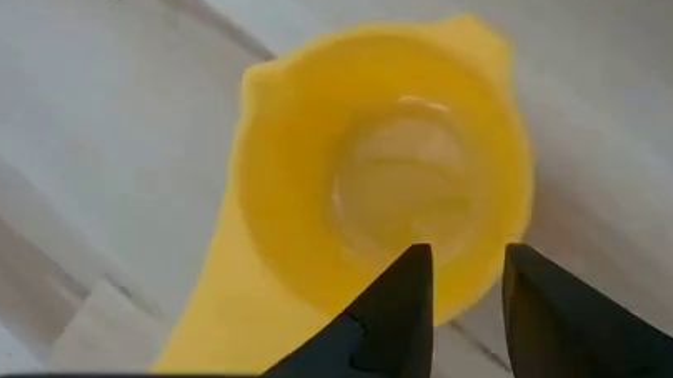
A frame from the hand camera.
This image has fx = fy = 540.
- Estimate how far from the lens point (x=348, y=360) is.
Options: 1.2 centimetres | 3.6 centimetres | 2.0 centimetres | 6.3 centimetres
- 6.3 centimetres
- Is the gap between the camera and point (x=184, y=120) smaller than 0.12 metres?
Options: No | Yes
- No
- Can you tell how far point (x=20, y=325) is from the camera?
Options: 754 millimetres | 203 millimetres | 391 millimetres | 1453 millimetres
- 203 millimetres
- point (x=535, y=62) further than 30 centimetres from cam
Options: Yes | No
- No
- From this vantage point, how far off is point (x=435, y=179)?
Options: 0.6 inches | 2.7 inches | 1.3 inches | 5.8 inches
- 5.8 inches
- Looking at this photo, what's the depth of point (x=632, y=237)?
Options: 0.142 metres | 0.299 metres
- 0.142 metres
